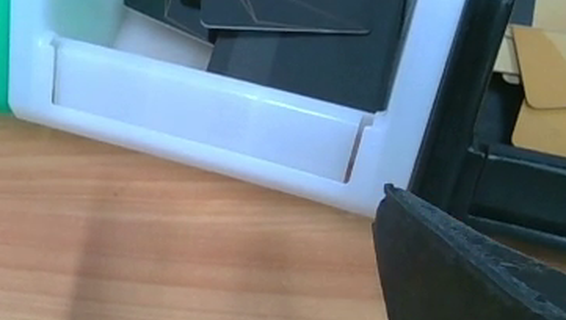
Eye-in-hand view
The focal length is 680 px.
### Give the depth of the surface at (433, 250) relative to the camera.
12.1 cm

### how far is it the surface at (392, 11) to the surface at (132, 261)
11.5 cm

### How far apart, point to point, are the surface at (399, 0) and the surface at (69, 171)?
12.4 cm

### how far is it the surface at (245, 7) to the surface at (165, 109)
4.7 cm

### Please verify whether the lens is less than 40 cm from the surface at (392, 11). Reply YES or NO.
YES

